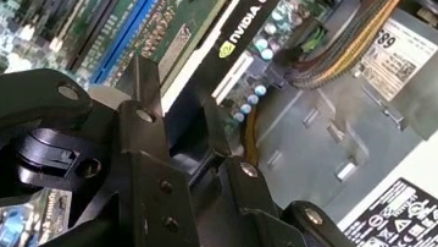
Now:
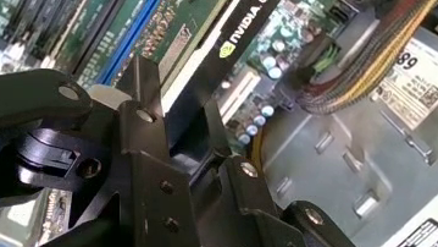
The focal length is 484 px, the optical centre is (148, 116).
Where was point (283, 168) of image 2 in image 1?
[274, 142]
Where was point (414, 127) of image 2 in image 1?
[390, 99]
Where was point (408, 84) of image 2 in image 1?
[386, 61]
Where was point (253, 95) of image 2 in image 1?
[246, 76]
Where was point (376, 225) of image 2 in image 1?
[354, 186]
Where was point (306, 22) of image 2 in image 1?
[296, 6]
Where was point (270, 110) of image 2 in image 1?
[262, 89]
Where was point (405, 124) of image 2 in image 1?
[382, 96]
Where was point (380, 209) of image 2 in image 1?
[358, 172]
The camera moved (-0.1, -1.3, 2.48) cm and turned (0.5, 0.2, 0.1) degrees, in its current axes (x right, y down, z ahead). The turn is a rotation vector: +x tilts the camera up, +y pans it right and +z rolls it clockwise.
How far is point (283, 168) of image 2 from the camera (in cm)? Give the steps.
Same point in image 1: (274, 142)
Lens distortion: small
Without the rotation = (274, 142) rotated by (-0.5, -0.2, -0.1) degrees = (272, 146)
Disparity in y = 146 - 168 = -22 px
Pixels from centre = 146 - 116 = 30 px
Depth = (focal length * move down - pixels from centre * move ahead) / disparity = (484 * (-1.3) - 30 * 2.48) / (-22) = (-629.2 - 74.4) / (-22) = -703.6 / (-22) = 32.0 cm
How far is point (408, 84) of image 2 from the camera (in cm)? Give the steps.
Same point in image 1: (386, 61)
Lens distortion: small
Without the rotation = (386, 61) rotated by (-0.5, -0.2, -0.1) degrees = (384, 65)
Disparity in x = 384 - 408 = -24 px
Pixels from centre = 384 - 148 = 236 px
Depth = (focal length * move right - pixels from centre * move ahead) / disparity = (484 * (-0.1) - 236 * 2.48) / (-24) = (-48.4 - 585.28) / (-24) = -633.68 / (-24) = 26.4 cm
